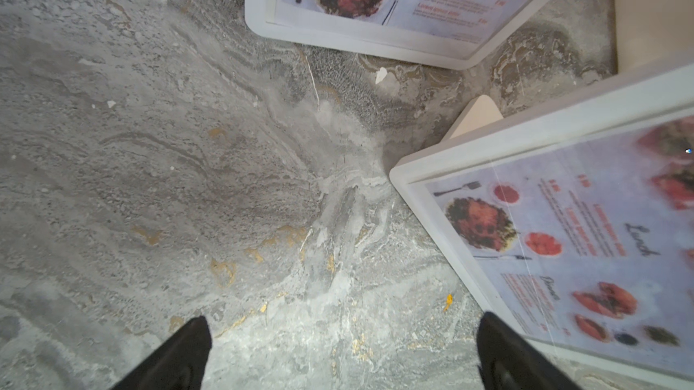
How far is the red-titled Special Menu sheet at 597,225 displaced sideways from the gripper fingers, in millimeters?
Right 112 mm.
The red-titled Special Menu sheet at 597,225: how far in front of the fingers, along the direction the hand points, in millimeters?
34 mm.
